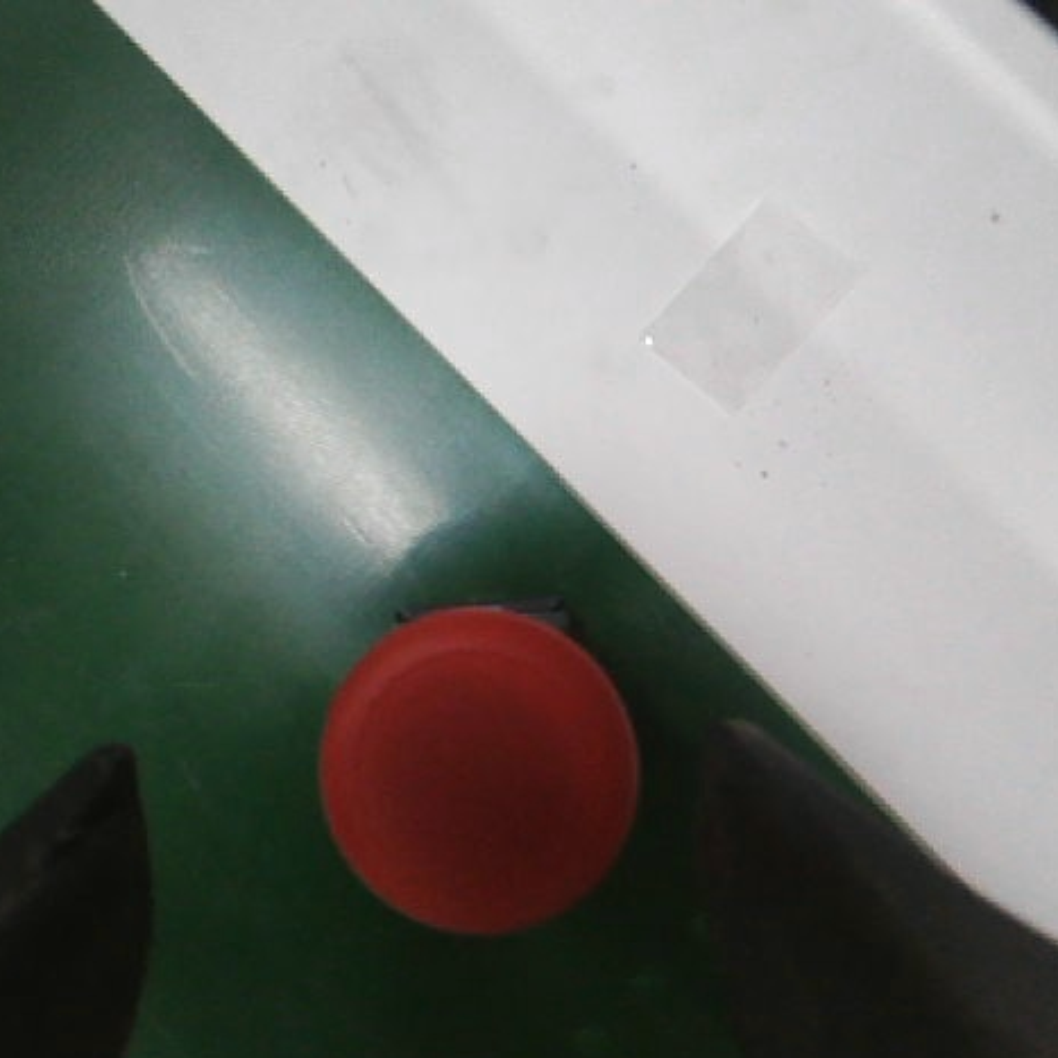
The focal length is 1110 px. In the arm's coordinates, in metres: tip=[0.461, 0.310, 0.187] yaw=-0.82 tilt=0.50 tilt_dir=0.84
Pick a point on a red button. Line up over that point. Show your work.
Red button: pixel (476, 760)
Going straight down, the gripper lands at: (446, 804)
Error right in the image ≈ 0.003 m
Error up in the image ≈ 0.005 m
Image right, in the arm's axes = (cos(yaw), sin(yaw)) = (cos(-0.82), sin(-0.82)) = (0.682, -0.731)
Image up, in the arm's axes = (-sin(yaw), cos(yaw)) = (0.731, 0.682)
Move = error right · image right + error up · image up = 0.003 · (0.682, -0.731) + 0.005 · (0.731, 0.682) = (0.006, 0.001) m
New position = tip + move = (0.461, 0.310) + (0.006, 0.001) = (0.467, 0.311) m
Distance to move = √(0.006² + 0.001²) = 0.006 m
Lined up already (within 0.02 m)? 0.006 < 0.02, so yes
